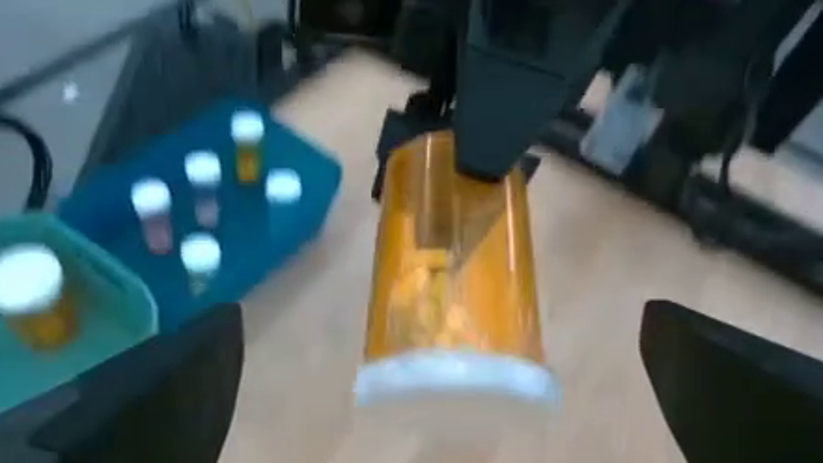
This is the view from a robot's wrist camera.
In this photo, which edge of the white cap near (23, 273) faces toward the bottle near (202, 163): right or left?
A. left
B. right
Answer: B. right
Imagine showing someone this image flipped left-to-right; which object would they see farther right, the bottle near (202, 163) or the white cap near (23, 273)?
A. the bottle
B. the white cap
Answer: B. the white cap
